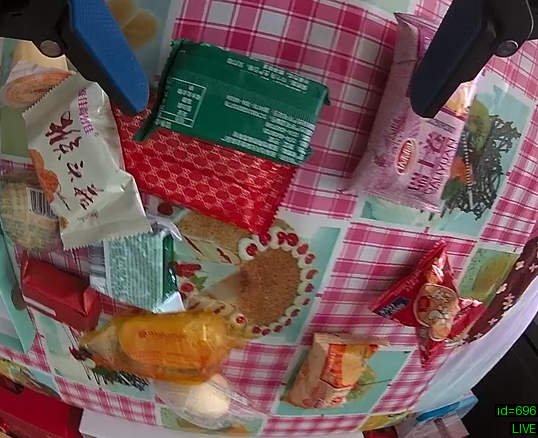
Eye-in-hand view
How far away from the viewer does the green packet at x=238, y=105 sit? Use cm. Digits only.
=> 12.5
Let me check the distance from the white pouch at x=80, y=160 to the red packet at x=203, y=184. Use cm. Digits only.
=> 6.7
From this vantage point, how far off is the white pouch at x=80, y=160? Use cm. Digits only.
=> 13.1
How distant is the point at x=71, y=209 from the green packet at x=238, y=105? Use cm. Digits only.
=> 10.5
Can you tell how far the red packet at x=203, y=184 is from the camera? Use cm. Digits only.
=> 16.3
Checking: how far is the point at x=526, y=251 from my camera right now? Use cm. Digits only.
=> 22.5
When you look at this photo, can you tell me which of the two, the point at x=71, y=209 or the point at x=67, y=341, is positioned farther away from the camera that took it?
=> point at x=67, y=341
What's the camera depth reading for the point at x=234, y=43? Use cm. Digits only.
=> 13.6
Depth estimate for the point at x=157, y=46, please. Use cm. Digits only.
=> 13.3
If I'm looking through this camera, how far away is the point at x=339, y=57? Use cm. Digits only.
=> 14.2
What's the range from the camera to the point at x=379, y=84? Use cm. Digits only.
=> 15.1
